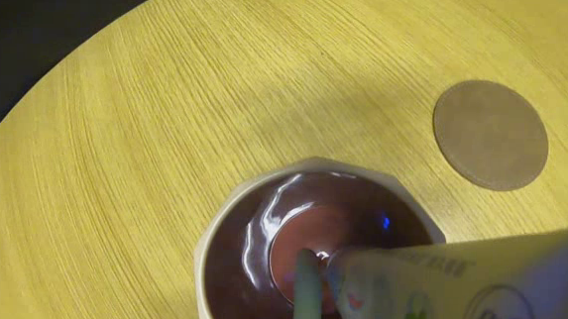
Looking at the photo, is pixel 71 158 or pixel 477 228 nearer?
pixel 477 228

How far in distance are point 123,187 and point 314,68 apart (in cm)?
20.8

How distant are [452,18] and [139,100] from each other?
330mm

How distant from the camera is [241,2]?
0.318m

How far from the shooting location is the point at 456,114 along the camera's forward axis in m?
0.233

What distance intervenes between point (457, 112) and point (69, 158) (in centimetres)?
38.5

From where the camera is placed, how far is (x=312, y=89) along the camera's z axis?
262 mm

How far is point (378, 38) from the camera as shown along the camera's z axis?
27.1cm

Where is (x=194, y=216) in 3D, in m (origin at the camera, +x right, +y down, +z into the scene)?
(-0.073, 0.049, 0.245)

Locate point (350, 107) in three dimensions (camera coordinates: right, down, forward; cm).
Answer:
(5.2, -4.9, 25.1)

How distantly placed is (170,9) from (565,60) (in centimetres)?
45.9

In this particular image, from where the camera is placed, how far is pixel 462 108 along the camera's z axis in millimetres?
234

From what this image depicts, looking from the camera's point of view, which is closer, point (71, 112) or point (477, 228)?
point (477, 228)

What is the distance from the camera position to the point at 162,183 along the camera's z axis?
0.260 metres

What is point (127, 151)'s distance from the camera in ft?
0.920

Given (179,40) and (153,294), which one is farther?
(179,40)

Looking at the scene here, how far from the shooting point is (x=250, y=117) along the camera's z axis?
0.863 feet

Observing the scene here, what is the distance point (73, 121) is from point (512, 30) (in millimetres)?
499

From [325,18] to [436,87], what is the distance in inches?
5.27

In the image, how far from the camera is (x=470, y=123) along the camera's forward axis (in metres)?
0.229

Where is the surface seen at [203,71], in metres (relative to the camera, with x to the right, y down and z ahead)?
(-0.078, -0.098, 0.290)
